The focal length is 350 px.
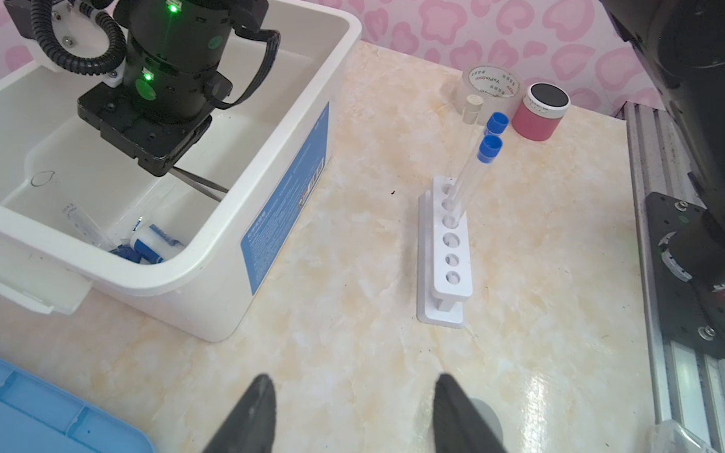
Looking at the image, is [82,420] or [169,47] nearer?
[169,47]

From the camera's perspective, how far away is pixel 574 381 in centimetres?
35.5

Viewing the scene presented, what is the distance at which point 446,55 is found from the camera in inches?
26.91

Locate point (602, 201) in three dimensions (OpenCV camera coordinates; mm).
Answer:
(323, -33, 485)

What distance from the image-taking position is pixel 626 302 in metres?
0.405

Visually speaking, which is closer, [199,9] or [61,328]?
[199,9]

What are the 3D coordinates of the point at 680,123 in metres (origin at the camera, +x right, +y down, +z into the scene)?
(0.213, -0.066, 0.238)

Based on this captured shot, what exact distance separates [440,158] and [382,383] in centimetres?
29.4

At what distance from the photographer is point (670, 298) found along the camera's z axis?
399mm

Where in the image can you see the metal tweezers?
(200,184)

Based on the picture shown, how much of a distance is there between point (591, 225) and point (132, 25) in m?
0.514

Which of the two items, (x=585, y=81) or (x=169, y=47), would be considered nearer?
(x=169, y=47)

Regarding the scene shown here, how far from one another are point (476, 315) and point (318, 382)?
172 millimetres

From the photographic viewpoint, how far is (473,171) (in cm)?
31.1

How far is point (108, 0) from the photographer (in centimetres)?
18.5

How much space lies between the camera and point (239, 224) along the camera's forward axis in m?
0.255

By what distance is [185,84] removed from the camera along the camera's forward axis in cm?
22.5

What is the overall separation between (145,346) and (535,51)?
2.330 feet
